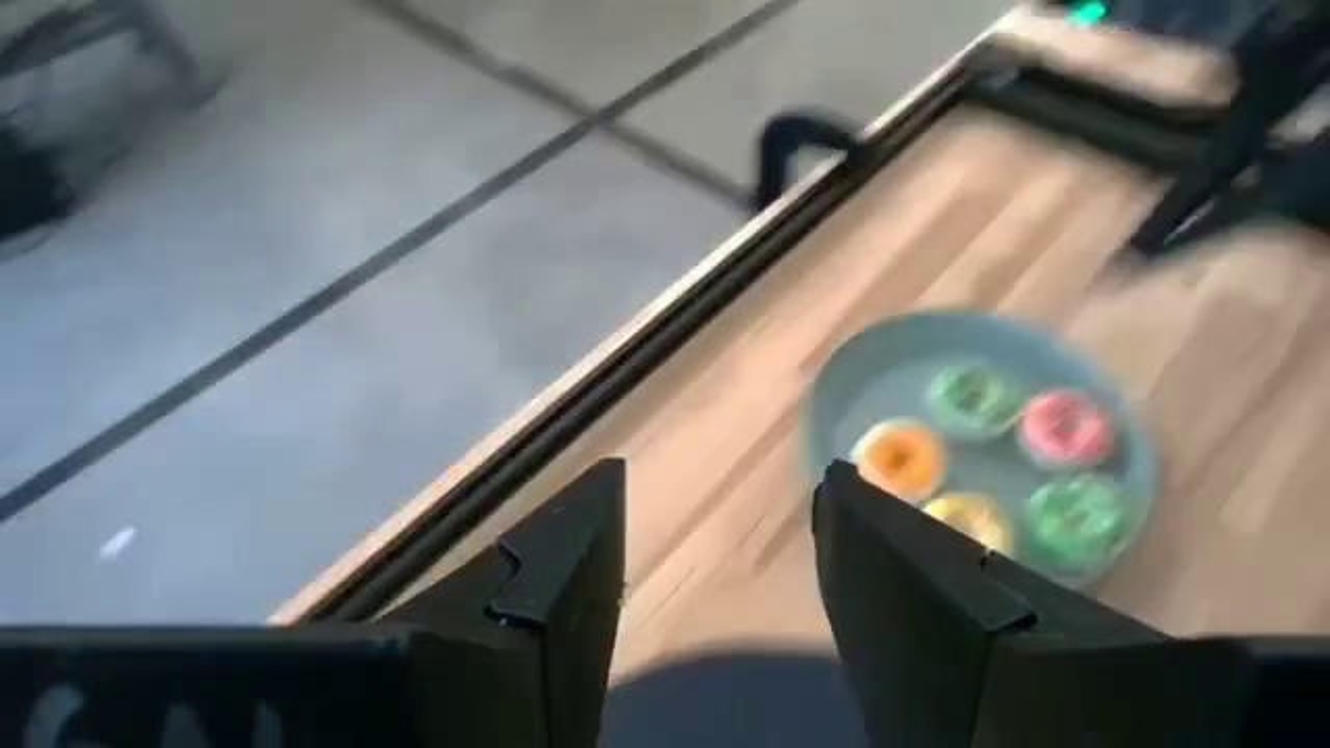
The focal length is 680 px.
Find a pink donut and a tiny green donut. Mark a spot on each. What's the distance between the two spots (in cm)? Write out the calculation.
Pink donut: pixel (1065, 422), depth ≈ 38.4 cm
Tiny green donut: pixel (977, 402), depth ≈ 40.9 cm
Difference across the image ≈ 4.1 cm
Depth difference = 40.9 - 38.4 = 2.5 cm
Distance = √(difference across the image² + depth difference²) = √(4.1² + 2.5²) = 4.8 cm
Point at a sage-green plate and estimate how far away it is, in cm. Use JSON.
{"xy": [875, 377], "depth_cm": 42.2}
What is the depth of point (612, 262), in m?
1.90
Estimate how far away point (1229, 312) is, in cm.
44.5
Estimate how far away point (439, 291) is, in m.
1.90
